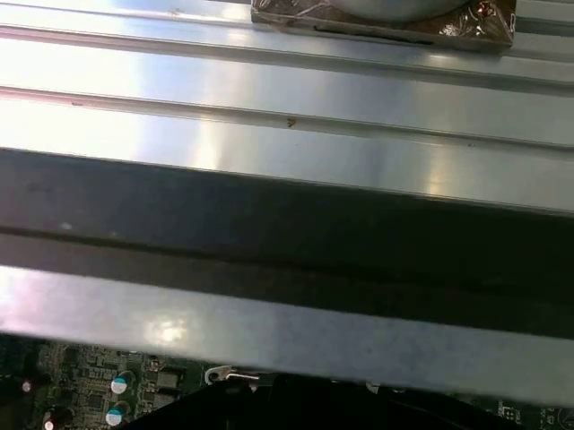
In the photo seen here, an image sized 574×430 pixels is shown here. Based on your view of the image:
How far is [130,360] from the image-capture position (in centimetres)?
18.2

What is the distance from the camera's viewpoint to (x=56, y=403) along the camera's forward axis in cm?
18.1

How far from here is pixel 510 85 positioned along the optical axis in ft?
0.728

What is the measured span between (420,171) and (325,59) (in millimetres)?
92

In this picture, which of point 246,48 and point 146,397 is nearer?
point 146,397

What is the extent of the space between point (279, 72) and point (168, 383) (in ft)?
0.622

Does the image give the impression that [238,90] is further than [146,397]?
Yes

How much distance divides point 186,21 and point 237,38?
35 millimetres

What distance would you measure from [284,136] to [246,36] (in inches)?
2.70

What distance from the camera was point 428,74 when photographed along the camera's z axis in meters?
0.223

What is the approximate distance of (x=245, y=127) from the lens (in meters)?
0.222

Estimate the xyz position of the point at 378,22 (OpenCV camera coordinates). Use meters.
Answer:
(0.057, -0.122, 0.217)

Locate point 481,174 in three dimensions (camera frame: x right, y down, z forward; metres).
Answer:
(0.121, -0.028, 0.217)

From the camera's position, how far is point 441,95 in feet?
0.726

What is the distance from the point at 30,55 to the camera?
0.709ft

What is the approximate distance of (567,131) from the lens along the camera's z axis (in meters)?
0.218

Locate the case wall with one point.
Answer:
(288, 233)
